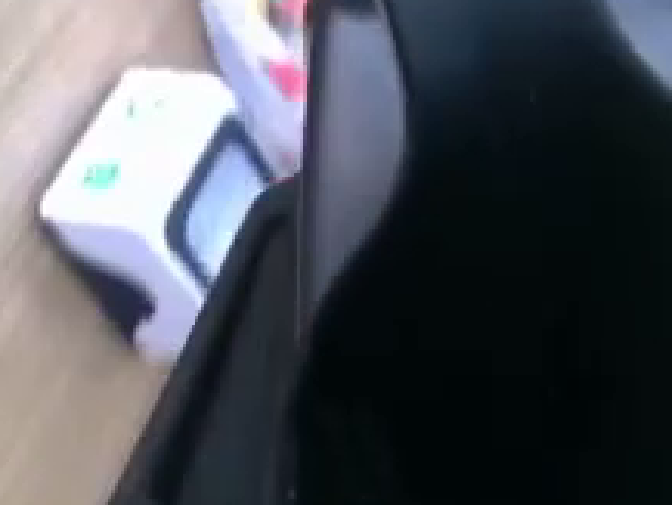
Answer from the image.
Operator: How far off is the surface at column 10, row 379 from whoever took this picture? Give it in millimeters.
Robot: ~440 mm
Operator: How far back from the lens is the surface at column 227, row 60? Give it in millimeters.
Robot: ~566 mm
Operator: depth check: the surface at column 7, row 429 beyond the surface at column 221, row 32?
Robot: no
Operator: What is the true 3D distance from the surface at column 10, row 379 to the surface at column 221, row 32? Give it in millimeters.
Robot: ~219 mm
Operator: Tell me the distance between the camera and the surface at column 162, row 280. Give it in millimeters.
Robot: ~463 mm
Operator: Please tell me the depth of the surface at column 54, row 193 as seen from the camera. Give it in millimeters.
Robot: ~445 mm
